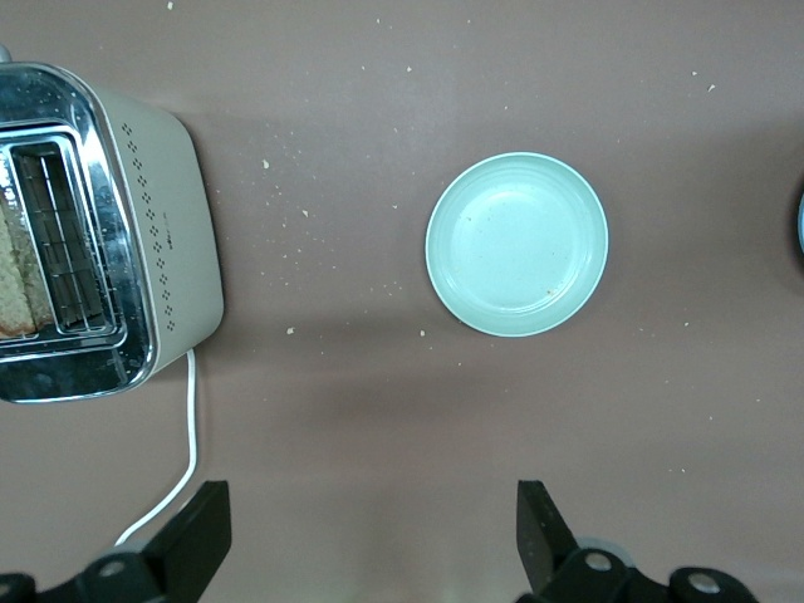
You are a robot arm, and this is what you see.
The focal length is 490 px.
fingertips—the toaster at (x=109, y=273) distance? No need to be exact.
Around 297 mm.
fingertips—the blue plate at (x=518, y=233) distance? No need to be exact.
Around 420 mm.
